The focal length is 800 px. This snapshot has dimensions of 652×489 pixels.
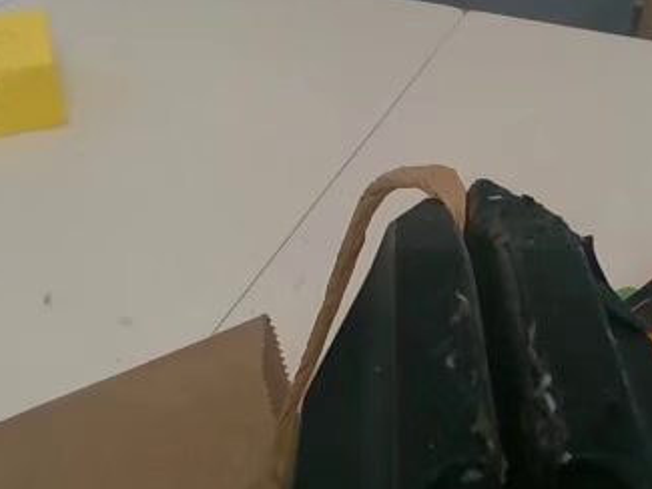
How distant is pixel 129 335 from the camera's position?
0.406 meters

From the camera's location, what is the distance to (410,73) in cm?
62.2

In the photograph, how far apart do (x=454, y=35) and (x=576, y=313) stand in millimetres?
650

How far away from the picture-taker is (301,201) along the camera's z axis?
0.489m

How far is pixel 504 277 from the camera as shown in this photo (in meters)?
0.073

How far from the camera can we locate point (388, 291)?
2.80 inches

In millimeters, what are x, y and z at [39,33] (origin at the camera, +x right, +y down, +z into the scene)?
(-206, -153, 576)

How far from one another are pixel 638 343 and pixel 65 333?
0.376 m

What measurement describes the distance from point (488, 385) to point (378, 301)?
14 mm

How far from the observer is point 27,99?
0.552 m

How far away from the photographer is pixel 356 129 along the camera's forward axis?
1.818ft

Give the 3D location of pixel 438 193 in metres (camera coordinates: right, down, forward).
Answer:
(0.014, -0.006, 0.098)

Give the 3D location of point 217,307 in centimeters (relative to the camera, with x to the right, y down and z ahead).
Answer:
(-5.5, 3.2, 42.1)

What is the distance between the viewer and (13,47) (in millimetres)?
561

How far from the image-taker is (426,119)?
1.849 ft
